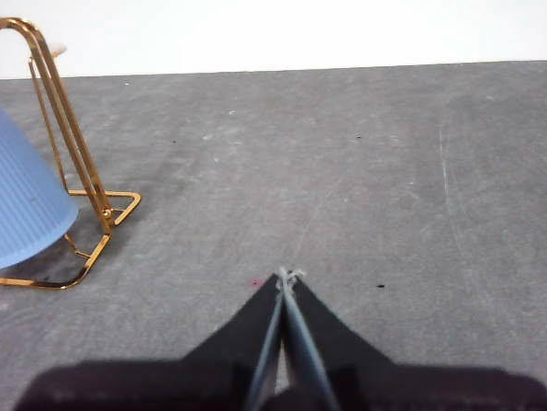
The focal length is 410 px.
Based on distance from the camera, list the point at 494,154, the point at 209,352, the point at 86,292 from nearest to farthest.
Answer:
the point at 209,352, the point at 86,292, the point at 494,154

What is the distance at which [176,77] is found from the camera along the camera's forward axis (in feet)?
2.34

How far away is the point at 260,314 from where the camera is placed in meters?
0.10

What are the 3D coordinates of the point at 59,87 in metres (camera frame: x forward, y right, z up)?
(0.300, -0.151, 0.083)

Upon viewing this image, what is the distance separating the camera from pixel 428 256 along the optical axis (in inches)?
12.07

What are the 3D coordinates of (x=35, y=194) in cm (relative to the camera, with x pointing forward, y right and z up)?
(27.2, -15.2, 0.7)

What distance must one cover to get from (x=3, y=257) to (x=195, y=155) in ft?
0.77

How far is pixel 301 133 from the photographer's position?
0.50 m

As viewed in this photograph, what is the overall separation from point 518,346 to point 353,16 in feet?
1.91

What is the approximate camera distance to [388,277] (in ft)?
0.96

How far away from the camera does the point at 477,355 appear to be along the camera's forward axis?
0.24m

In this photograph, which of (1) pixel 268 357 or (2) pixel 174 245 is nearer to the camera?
(1) pixel 268 357

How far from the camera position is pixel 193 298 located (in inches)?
11.35

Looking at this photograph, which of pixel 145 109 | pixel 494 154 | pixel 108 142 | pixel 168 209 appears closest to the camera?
pixel 168 209

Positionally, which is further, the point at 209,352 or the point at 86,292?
the point at 86,292

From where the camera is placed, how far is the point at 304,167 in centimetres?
42.9

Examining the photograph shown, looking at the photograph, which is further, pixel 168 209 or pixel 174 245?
pixel 168 209

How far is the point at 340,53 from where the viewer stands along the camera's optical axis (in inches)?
27.66

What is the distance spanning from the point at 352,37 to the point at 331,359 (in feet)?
2.27

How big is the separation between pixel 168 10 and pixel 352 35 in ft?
1.00

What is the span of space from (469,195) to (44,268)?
0.36 meters

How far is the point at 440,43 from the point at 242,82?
1.102 ft

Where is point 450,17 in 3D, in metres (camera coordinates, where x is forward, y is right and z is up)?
(0.658, 0.284, 0.303)
